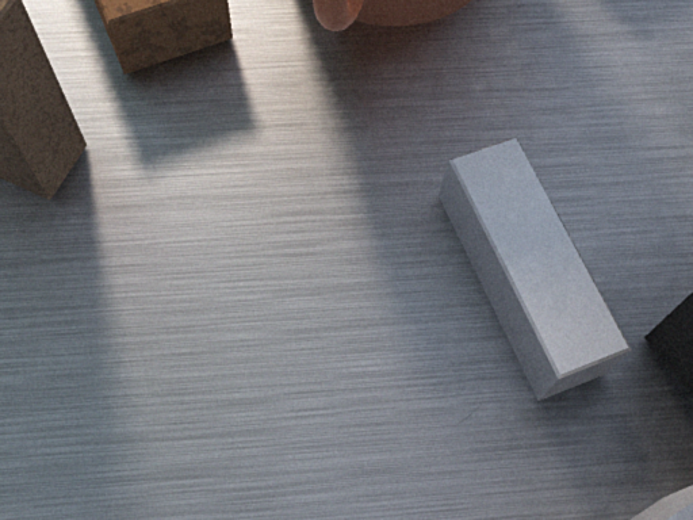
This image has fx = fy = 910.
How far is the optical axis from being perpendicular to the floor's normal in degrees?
67°

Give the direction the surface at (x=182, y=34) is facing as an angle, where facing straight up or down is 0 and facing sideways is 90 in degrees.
90°

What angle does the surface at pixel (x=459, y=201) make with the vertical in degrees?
0°

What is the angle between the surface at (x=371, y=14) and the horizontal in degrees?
85°

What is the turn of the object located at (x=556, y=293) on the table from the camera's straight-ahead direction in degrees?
26°

